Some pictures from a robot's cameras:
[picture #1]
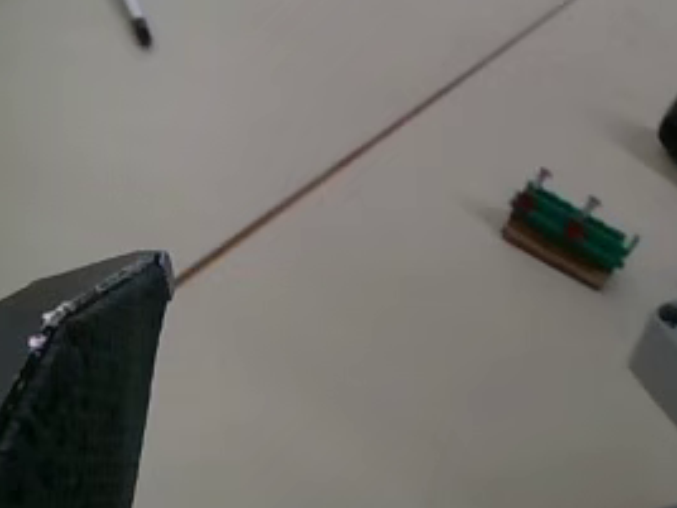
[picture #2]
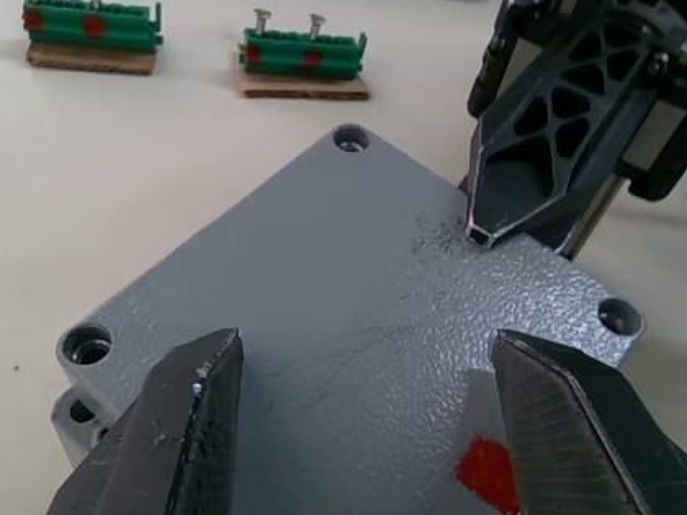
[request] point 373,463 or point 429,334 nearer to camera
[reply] point 373,463
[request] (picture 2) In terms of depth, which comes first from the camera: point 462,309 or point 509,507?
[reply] point 509,507
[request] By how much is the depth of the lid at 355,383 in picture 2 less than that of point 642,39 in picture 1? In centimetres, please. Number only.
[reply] 44.8
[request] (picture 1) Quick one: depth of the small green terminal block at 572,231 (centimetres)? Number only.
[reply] 36.7
